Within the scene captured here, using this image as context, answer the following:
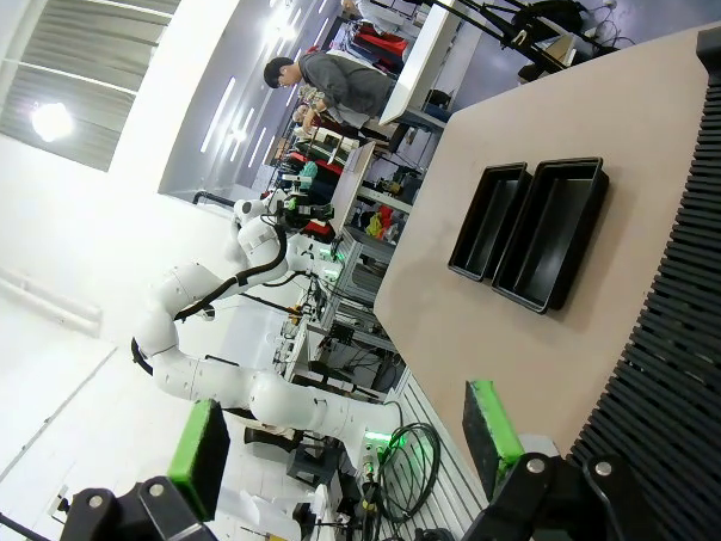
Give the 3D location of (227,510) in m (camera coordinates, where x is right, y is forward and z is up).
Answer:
(-0.380, 1.054, -0.675)

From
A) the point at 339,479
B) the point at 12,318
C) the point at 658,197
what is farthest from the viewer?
the point at 12,318

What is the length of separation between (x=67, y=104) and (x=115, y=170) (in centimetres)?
101.9

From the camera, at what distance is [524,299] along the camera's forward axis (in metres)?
0.483

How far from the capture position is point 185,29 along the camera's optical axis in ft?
12.562

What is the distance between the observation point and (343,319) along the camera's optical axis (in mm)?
2833

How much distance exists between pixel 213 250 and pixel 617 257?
4311 mm

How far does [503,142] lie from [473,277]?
30.0 centimetres

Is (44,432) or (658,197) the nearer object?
(658,197)

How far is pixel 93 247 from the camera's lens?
402.0 centimetres

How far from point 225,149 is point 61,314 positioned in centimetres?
317.8

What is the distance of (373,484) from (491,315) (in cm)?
60.8

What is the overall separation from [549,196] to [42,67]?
5304mm

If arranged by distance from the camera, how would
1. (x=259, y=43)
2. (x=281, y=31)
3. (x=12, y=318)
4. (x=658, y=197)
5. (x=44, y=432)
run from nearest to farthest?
(x=658, y=197) < (x=44, y=432) < (x=12, y=318) < (x=259, y=43) < (x=281, y=31)

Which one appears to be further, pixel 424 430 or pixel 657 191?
pixel 424 430

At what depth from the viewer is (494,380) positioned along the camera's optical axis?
52.6cm

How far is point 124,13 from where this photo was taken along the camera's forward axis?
3.618 m

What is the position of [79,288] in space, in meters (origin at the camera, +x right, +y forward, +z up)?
(-3.075, 4.040, -0.170)

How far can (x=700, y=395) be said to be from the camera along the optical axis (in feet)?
0.746

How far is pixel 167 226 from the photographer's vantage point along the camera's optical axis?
417.1 centimetres

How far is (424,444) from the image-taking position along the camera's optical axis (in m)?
0.905

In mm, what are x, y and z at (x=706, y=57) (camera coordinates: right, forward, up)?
(314, 268, 198)

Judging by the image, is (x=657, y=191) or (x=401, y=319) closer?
(x=657, y=191)
